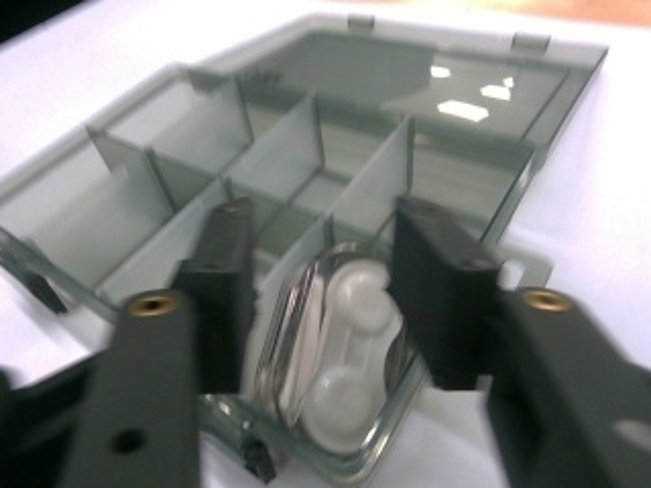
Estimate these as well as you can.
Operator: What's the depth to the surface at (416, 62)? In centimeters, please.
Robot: Roughly 29.3 centimeters from the viewpoint.
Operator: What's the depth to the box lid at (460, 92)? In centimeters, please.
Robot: Roughly 26.4 centimeters from the viewpoint.
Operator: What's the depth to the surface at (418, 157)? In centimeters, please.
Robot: Roughly 19.4 centimeters from the viewpoint.
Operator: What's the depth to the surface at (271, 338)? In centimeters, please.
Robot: Roughly 12.4 centimeters from the viewpoint.
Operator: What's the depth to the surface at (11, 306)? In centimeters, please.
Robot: Roughly 19.3 centimeters from the viewpoint.
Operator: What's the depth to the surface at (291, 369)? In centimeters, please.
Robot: Roughly 11.8 centimeters from the viewpoint.
